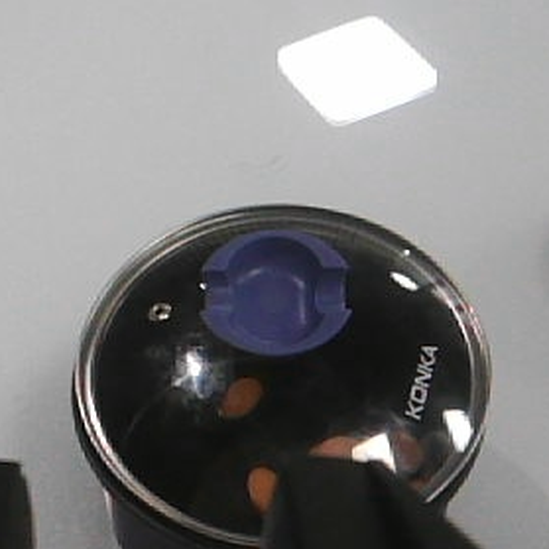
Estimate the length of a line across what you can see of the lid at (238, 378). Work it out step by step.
Physical span: about 17.4 cm
Opposite edges: (78, 419), (477, 319)
Apparent span = sqrt((477 - 78)^2 + (419 - 319)^2) = 411 px
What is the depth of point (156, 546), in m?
0.394
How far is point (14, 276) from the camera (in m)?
0.583
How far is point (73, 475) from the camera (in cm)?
48.3
